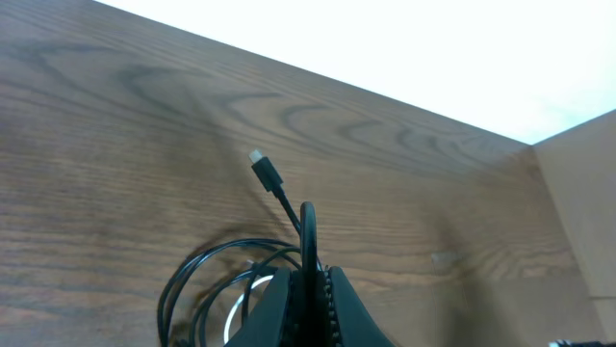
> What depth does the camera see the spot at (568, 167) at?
Approximately 80.5 cm.
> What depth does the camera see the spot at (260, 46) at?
Approximately 46.2 cm.
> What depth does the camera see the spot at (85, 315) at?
Approximately 26.3 cm.
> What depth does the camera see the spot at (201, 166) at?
Approximately 36.5 cm.
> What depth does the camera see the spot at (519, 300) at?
Approximately 58.8 cm.
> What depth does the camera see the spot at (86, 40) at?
Approximately 34.8 cm.
